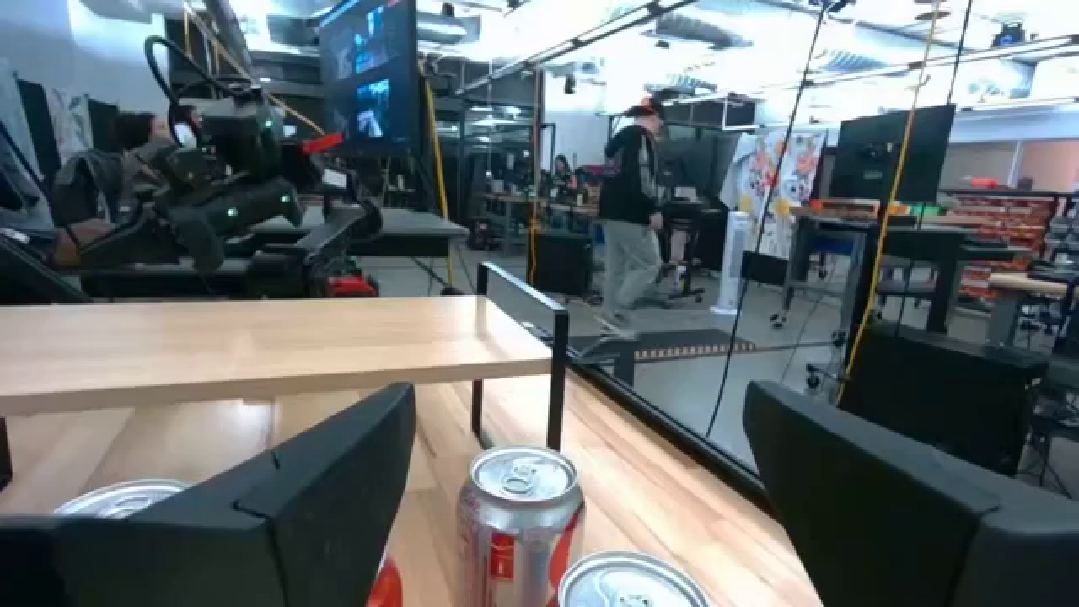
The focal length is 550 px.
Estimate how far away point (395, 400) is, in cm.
9.4
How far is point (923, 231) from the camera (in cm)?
186.9
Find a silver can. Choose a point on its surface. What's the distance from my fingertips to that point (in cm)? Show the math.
Where the fingertips would meet: pixel (586, 400), depth ≈ 10.9 cm
Silver can: pixel (523, 498), depth ≈ 25.9 cm
Ahead = object depth - fingertip depth = 25.9 - 10.9 = 15.0 cm
Right of the fingertips ≈ -1.5 cm
Down from the fingertips ≈ 7.2 cm
Distance = √(ahead² + right² + down²) = √(15.0² + (-1.5)² + 7.2²) = 16.7 cm
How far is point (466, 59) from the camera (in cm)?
393.6
